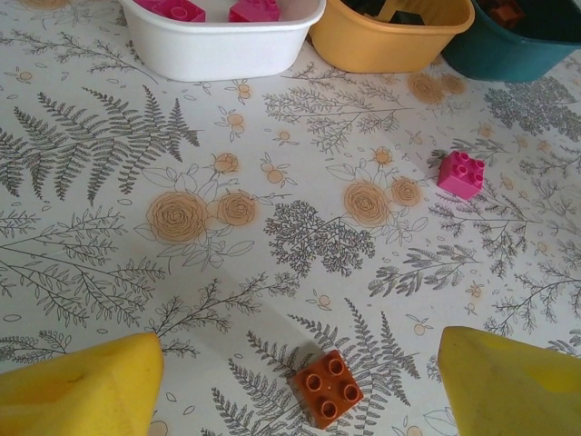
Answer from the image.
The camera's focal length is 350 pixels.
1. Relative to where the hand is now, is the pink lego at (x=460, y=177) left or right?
right
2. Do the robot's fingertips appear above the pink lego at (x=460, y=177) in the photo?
no
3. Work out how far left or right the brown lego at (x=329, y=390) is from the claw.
right 0.019 m
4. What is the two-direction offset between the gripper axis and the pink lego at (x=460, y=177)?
right 0.141 m; down 0.029 m
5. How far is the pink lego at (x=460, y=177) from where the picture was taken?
0.304 m
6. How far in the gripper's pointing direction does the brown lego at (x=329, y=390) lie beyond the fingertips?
0.069 m
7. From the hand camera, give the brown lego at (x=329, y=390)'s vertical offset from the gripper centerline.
down 0.104 m
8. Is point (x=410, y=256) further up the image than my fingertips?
yes
